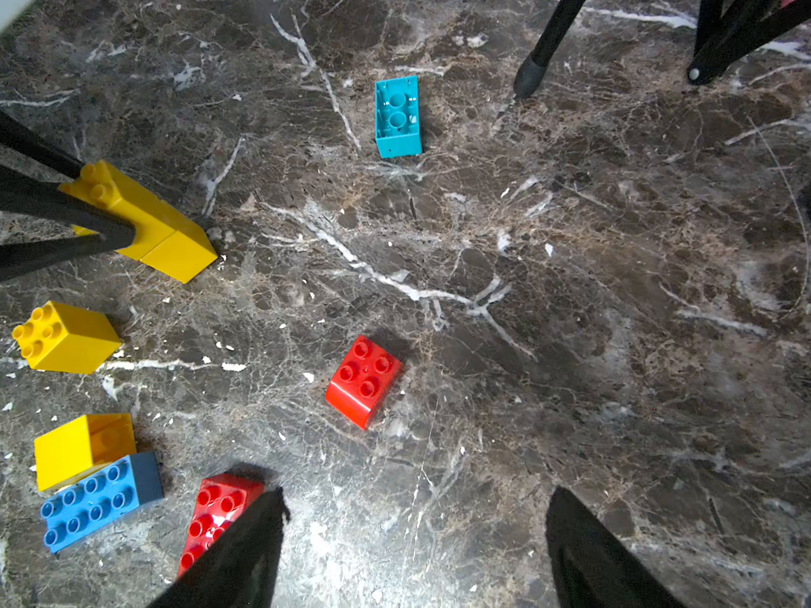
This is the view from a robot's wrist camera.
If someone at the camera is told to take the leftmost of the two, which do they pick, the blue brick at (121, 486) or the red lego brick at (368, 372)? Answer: the blue brick
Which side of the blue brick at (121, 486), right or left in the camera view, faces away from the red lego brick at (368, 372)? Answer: left
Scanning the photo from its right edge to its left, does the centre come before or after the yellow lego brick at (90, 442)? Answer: before
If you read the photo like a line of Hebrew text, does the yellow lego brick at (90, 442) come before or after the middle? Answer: after
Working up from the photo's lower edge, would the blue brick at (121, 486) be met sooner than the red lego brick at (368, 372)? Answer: yes
